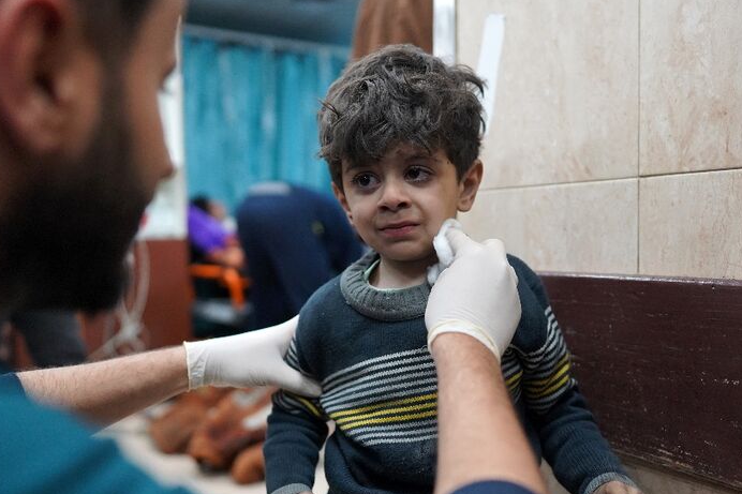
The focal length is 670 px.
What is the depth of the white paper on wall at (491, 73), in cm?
117.7
